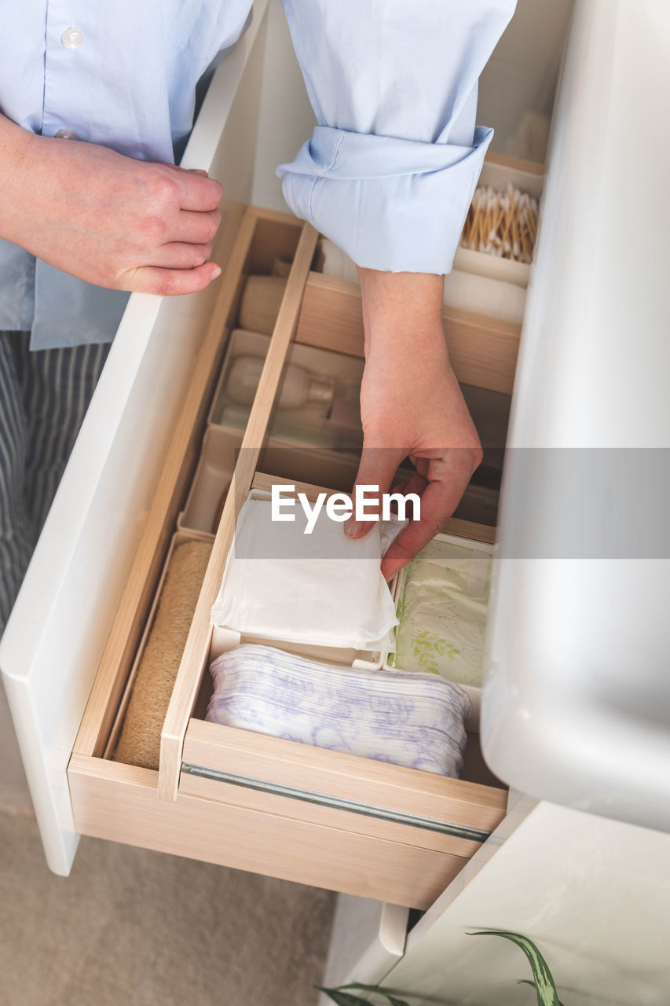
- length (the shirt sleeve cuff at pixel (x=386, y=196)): 138 mm.
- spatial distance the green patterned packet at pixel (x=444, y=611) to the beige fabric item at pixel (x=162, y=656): 224 mm.
